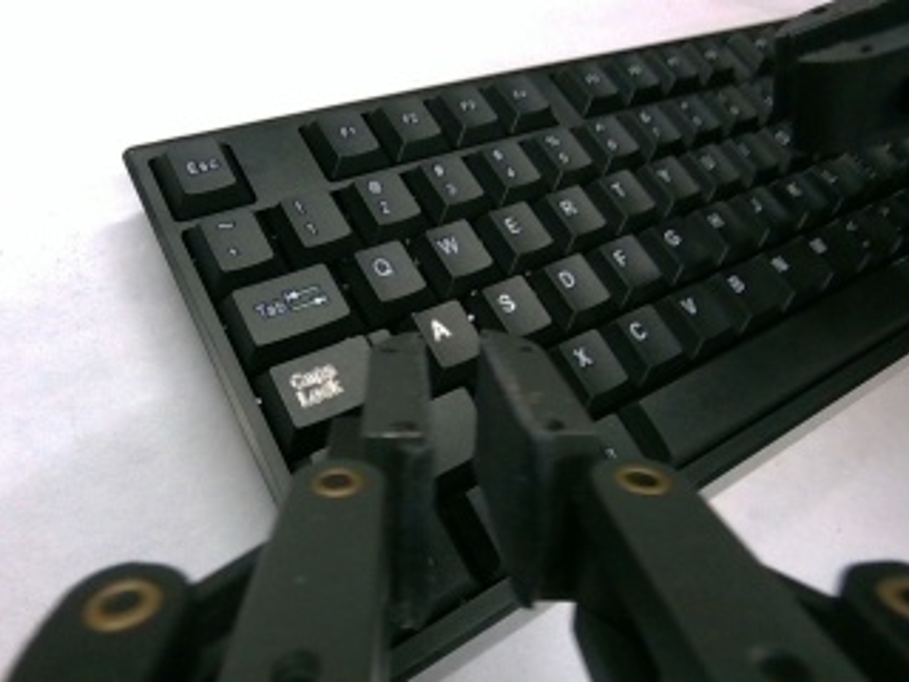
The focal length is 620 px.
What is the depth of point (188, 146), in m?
0.141
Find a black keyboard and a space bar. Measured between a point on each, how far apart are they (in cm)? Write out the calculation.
Black keyboard: pixel (583, 206), depth: about 15.8 cm
Space bar: pixel (686, 416), depth: about 13.7 cm
Offset in the image plane: about 5.4 cm
Depth offset = 15.8 - 13.7 = 2.1 cm
Total distance = sqrt(offset in the image plane^2 + depth offset^2) = sqrt(5.4^2 + 2.1^2) = 5.8 cm
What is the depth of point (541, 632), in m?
0.124
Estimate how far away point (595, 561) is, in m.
0.068
